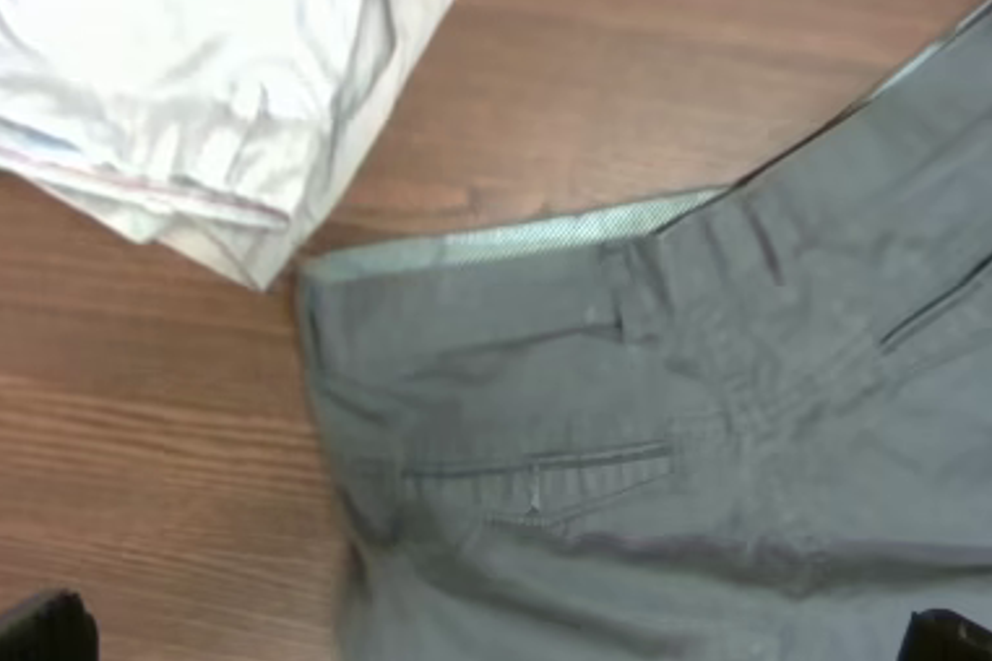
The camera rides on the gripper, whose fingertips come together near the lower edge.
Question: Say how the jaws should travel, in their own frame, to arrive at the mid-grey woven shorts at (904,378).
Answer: Right: 19.8 cm; down: 12.7 cm; forward: 29.3 cm

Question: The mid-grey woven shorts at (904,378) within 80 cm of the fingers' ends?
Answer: Yes

